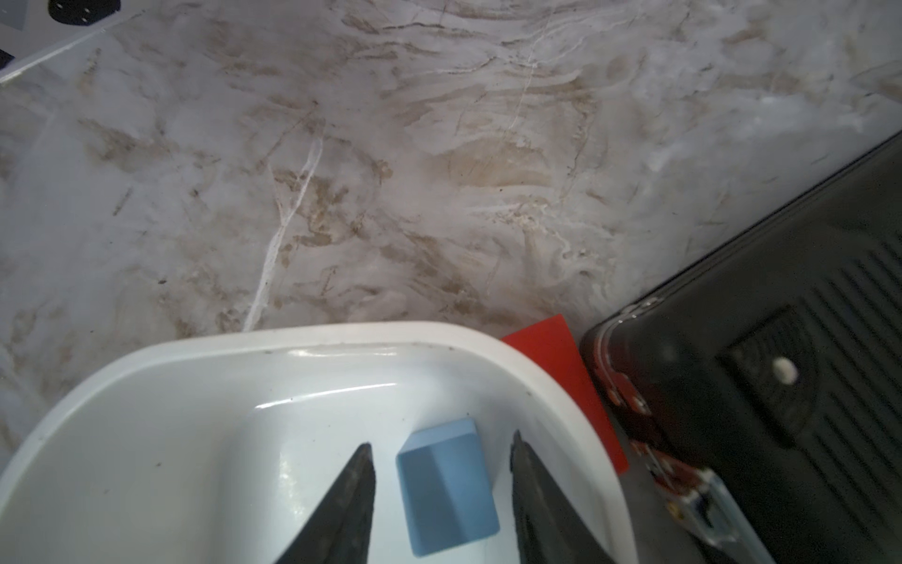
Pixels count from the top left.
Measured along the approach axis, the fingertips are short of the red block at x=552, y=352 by 0.042 m.
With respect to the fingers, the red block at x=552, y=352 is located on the right.
